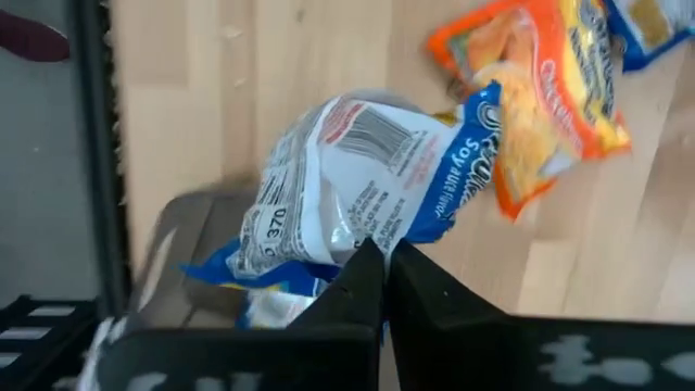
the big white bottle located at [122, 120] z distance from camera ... not in the image
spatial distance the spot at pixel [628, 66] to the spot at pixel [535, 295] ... 0.191 m
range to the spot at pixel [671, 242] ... 0.305 m
